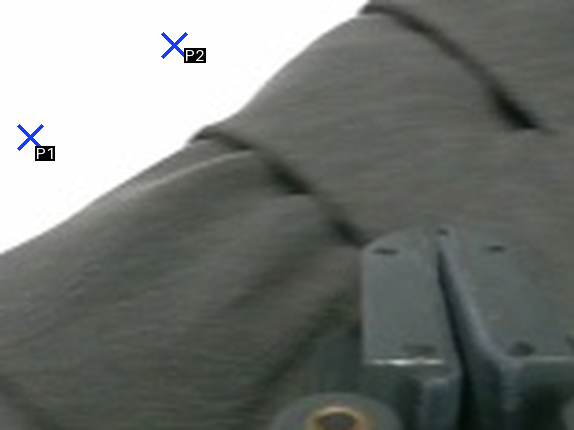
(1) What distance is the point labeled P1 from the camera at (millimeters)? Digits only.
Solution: 213
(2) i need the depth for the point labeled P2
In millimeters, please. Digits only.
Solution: 236
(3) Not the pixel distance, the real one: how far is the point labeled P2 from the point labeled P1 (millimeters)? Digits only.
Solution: 50
